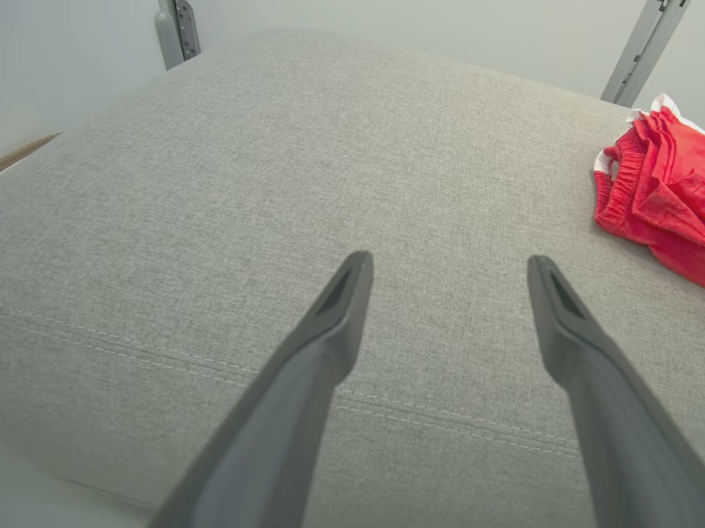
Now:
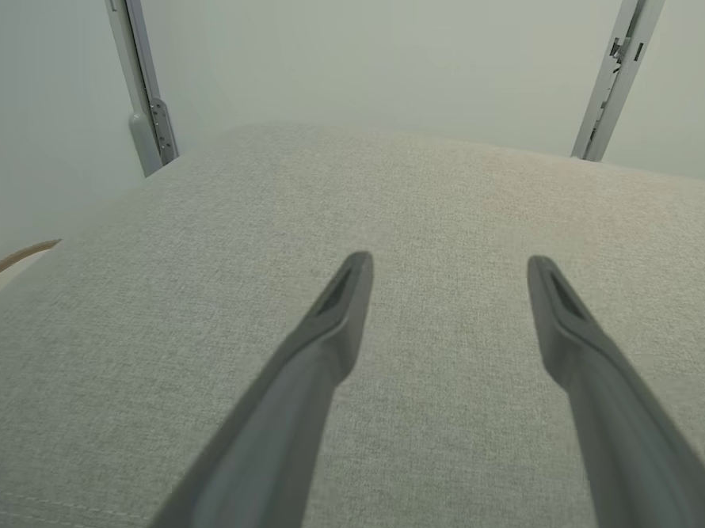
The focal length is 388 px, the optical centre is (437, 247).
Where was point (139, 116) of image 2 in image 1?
[165, 16]
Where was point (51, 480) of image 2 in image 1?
[77, 307]
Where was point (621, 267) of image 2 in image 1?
hidden
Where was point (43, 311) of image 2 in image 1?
[73, 170]
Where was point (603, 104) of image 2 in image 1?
[640, 50]
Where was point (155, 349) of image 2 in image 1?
[174, 212]
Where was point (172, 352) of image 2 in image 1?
[189, 216]
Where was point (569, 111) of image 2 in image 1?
[604, 54]
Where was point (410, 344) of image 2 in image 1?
[406, 236]
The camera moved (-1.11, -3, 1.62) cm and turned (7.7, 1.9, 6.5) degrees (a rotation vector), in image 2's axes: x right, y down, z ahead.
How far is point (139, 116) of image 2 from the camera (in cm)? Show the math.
In image 1: (165, 16)
Lens distortion: too large to triangulate
Depth by eye ≈ 74.9 cm
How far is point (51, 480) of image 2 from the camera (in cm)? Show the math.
In image 1: (77, 307)
Lens distortion: too large to triangulate
Depth by eye ≈ 17.0 cm
